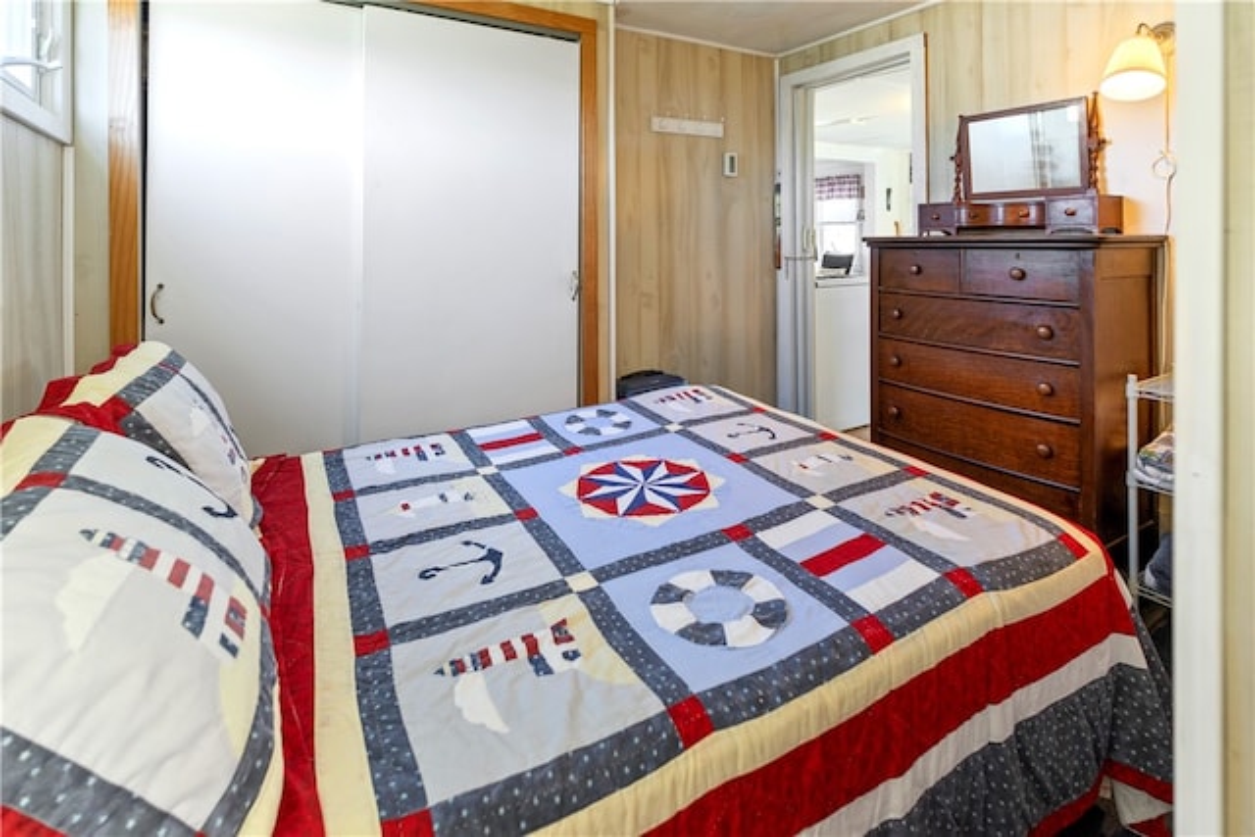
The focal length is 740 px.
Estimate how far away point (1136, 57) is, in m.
2.369
